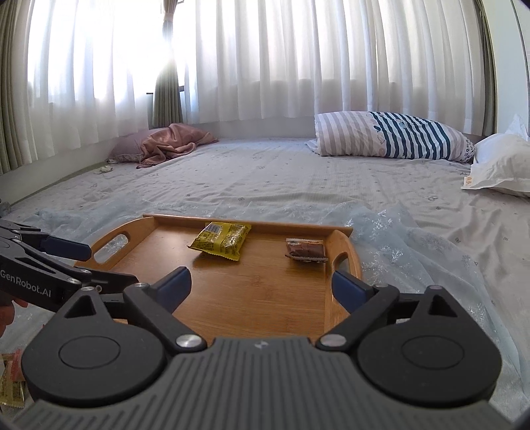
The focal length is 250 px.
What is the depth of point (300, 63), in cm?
139.3
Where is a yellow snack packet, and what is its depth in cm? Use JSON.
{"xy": [222, 242], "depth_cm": 34.1}
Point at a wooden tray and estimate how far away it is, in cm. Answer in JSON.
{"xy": [265, 297], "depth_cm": 26.2}
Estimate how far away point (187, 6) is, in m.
1.327
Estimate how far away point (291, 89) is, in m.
1.474
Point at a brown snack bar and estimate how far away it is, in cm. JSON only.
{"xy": [305, 250], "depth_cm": 31.2}
